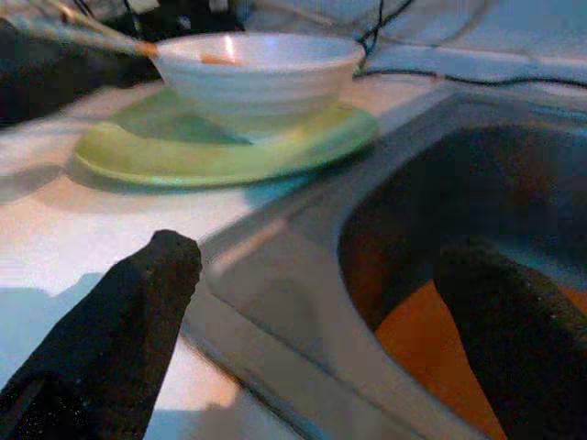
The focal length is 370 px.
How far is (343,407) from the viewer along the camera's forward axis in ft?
0.382

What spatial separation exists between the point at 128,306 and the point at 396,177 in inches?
9.41

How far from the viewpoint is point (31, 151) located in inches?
11.86

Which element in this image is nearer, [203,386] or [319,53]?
[203,386]

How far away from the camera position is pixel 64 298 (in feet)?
0.530

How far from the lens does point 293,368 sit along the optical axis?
128 mm

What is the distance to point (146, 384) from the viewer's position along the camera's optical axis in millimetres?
70

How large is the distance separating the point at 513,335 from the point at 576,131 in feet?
1.172

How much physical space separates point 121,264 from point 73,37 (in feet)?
0.615

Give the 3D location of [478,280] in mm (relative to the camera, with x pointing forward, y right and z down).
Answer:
(83, 41, 14)

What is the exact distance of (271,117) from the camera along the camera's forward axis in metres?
0.258

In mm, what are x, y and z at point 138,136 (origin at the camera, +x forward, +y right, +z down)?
(302, -128, -66)

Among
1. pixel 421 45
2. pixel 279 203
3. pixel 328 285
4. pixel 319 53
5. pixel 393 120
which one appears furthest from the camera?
pixel 421 45

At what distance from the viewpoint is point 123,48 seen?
22.1 centimetres

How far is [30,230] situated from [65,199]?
0.033 m

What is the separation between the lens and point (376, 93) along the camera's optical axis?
1.400ft

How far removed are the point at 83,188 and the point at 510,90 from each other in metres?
0.443

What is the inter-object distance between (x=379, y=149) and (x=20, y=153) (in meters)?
0.290

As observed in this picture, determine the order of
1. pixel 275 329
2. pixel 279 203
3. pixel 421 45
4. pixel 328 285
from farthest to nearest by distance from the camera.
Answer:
pixel 421 45 > pixel 279 203 > pixel 328 285 > pixel 275 329

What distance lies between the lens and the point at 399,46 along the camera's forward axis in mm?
488

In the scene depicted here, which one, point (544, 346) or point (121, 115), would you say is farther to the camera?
point (121, 115)

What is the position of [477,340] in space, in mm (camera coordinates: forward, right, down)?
(83, 41, 28)
